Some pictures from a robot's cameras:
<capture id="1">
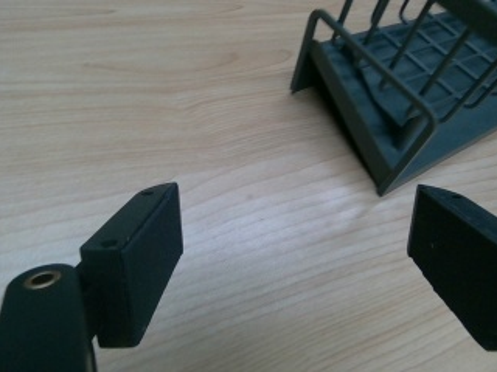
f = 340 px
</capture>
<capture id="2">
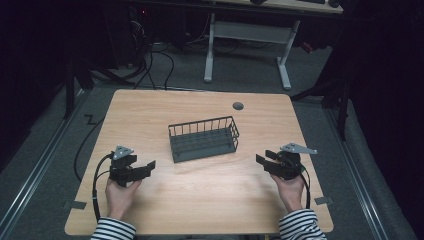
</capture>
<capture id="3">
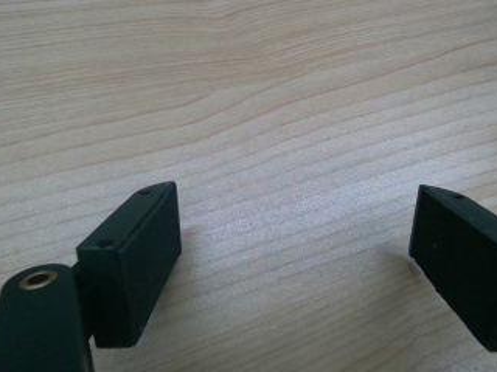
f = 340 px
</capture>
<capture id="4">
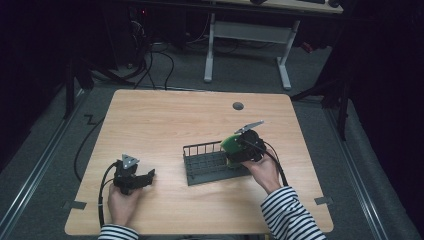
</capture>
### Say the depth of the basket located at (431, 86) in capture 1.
Roughly 161 mm from the viewpoint.

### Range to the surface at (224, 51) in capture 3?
154 mm or so.

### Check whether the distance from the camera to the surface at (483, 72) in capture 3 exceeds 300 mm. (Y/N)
N

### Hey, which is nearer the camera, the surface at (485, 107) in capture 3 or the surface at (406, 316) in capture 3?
The surface at (406, 316) in capture 3 is closer to the camera.

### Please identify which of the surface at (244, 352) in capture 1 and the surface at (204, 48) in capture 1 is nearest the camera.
The surface at (244, 352) in capture 1 is closer.

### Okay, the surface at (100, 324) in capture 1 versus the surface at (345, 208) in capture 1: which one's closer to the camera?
The surface at (100, 324) in capture 1, I think.

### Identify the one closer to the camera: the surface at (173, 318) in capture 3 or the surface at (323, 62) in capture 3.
That would be the surface at (173, 318) in capture 3.

